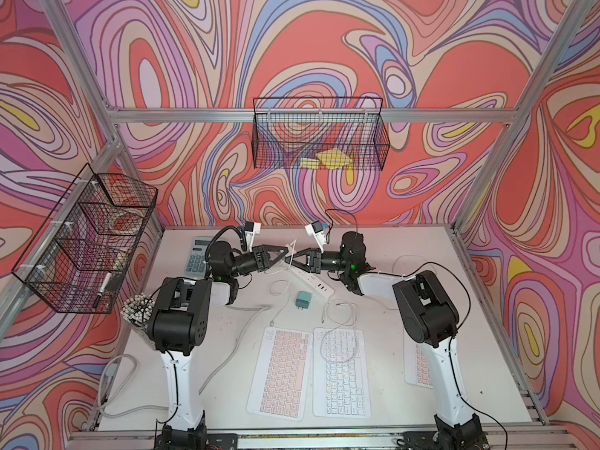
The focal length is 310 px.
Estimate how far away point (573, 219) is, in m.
0.743
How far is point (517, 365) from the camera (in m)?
0.932
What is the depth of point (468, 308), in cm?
60.4
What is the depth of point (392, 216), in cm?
124.9
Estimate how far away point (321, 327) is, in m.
0.955
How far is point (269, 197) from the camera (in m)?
1.167
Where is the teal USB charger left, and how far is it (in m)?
(303, 299), 0.999 m
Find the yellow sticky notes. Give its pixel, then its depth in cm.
(332, 158), 93.3 cm
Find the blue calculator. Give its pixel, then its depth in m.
(199, 246), 1.144 m
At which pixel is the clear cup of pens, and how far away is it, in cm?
(137, 310), 78.6 cm
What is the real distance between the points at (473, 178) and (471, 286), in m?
0.380
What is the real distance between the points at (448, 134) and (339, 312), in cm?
66.0
